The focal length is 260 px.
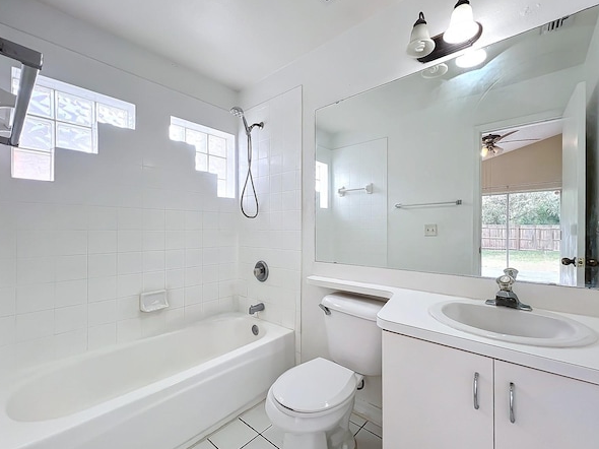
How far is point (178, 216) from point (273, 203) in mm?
765

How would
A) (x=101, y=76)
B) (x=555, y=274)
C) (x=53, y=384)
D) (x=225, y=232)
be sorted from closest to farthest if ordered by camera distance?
1. (x=555, y=274)
2. (x=53, y=384)
3. (x=101, y=76)
4. (x=225, y=232)

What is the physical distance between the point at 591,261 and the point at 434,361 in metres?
0.77

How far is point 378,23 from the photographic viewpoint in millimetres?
1591

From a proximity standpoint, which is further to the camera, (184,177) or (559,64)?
(184,177)

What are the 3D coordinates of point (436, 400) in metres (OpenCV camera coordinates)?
(0.46, 0.59, 0.85)

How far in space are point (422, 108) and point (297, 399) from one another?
5.39 ft

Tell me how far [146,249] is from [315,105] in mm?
1618

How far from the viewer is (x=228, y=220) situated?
2.47 meters

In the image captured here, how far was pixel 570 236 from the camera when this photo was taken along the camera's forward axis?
104 centimetres

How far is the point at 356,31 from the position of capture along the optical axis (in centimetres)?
168

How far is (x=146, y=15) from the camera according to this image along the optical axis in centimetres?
166

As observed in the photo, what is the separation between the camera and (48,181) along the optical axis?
1588 mm

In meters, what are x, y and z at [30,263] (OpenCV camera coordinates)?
(-1.50, 0.22, 1.53)

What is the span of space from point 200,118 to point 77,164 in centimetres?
96

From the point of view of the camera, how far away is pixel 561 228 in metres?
1.06

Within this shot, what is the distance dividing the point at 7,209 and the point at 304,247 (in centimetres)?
169

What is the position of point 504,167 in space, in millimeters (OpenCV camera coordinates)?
(971, -270, 1207)

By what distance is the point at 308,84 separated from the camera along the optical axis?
197cm

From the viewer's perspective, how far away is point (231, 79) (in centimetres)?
234

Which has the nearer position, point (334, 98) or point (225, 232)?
point (334, 98)

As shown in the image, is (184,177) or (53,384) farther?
(184,177)

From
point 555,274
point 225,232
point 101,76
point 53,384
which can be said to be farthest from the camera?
point 225,232
